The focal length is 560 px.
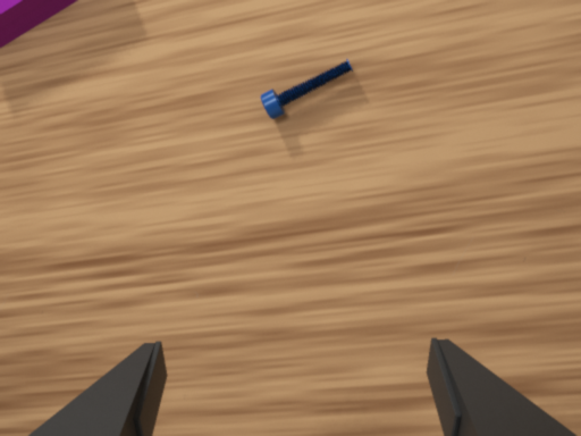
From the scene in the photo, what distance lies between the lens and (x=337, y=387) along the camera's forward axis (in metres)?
0.30

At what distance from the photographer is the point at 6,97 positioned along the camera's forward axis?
0.36m

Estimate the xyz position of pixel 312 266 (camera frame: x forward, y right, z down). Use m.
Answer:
(0.310, 0.012, 0.027)

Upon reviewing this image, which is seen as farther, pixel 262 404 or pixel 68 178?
pixel 68 178

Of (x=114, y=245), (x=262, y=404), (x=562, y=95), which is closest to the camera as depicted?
(x=562, y=95)

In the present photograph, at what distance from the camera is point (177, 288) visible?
12.92 inches

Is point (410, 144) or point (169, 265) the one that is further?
point (169, 265)

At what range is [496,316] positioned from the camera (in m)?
0.29

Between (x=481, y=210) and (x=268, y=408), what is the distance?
6.19 inches

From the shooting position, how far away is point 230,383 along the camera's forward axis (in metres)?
0.32

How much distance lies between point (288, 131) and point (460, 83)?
0.10 meters

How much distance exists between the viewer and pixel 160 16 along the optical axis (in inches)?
13.33

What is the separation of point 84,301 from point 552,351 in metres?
0.26

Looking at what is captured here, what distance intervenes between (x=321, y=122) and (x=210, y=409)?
0.17 meters

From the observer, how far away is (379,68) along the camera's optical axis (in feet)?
1.00

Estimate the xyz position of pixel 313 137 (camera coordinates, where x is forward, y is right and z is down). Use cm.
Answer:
(31.3, 1.3, -4.5)

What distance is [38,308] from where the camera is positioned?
349 millimetres
